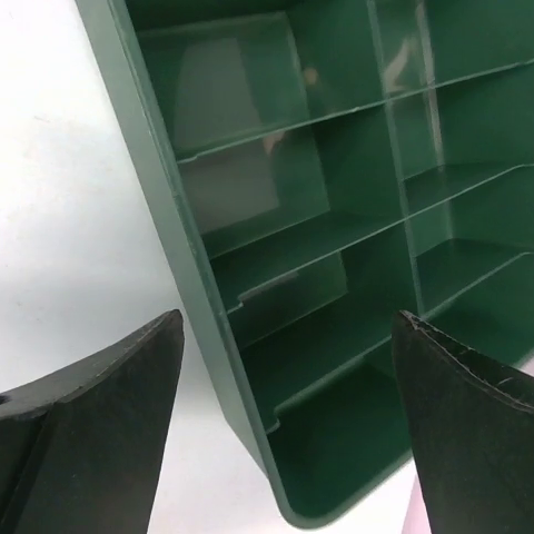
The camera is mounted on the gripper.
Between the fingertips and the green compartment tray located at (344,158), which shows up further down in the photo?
The fingertips.
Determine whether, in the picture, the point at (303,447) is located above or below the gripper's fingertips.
Below.
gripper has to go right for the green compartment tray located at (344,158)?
Yes.
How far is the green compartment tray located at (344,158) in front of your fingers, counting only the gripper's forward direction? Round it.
12 cm.
